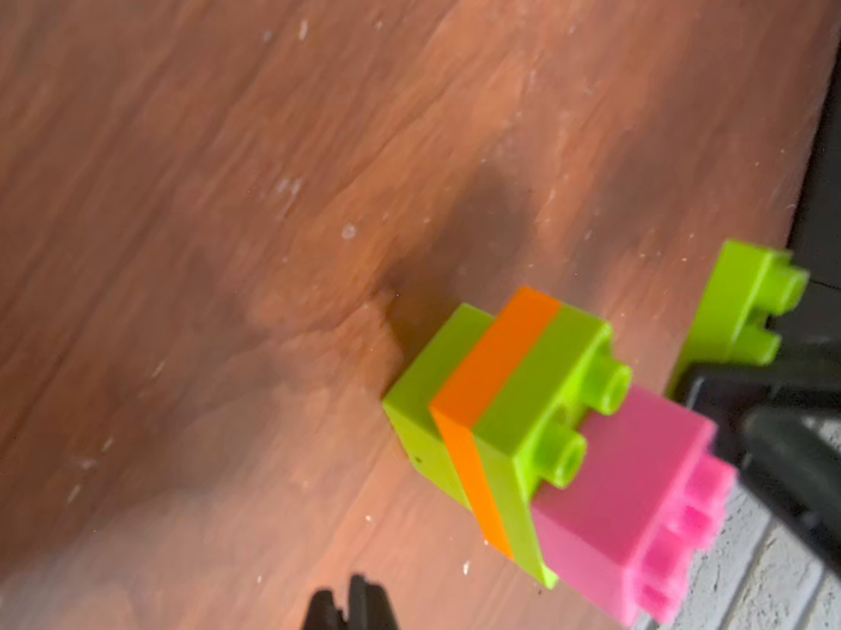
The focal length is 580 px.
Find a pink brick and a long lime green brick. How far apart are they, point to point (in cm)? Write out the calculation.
Pink brick: pixel (624, 528), depth ≈ 11.1 cm
Long lime green brick: pixel (566, 378), depth ≈ 11.6 cm
Difference in the image plane ≈ 2.8 cm
Depth difference = 11.6 - 11.1 = 0.5 cm
Distance = √(difference in the image plane² + depth difference²) = √(2.8² + 0.5²) = 2.8 cm
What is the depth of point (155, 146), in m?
0.079
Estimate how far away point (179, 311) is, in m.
0.090
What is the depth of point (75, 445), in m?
0.085
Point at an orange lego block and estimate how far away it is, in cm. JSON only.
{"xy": [475, 381], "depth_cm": 12.1}
